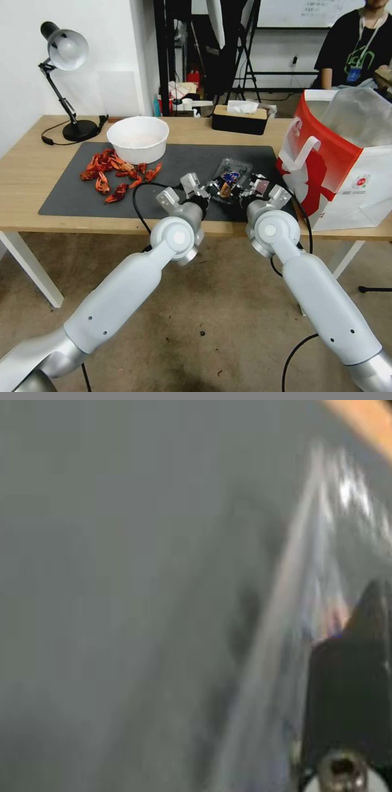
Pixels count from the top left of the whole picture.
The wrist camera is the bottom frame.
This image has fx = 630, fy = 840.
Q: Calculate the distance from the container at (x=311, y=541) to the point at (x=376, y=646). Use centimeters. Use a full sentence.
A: distance from the container at (x=311, y=541) to the point at (x=376, y=646) is roughly 17 centimeters
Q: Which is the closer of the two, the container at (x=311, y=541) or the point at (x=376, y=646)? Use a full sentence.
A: Checking the container at (x=311, y=541) against the point at (x=376, y=646), the one with less depth is the point at (x=376, y=646).
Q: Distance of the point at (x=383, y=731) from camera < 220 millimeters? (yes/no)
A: yes
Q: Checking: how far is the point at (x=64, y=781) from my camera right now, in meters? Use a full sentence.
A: The depth of the point at (x=64, y=781) is 0.16 meters.
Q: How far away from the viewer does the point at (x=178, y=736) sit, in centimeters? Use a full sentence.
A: From the viewpoint of this photo, the point at (x=178, y=736) is 18 centimeters away.
